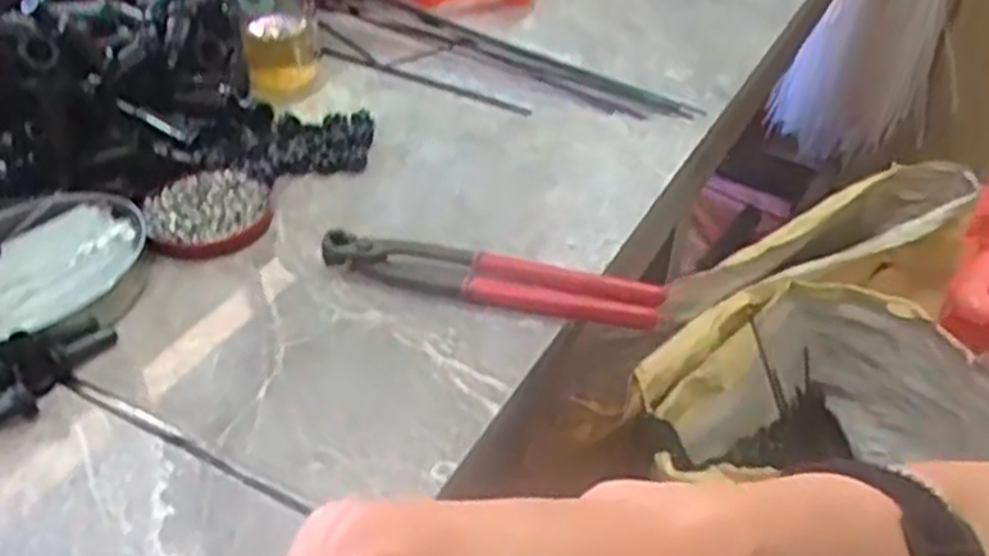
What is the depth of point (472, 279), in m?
0.527
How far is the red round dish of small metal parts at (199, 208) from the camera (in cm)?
58.3
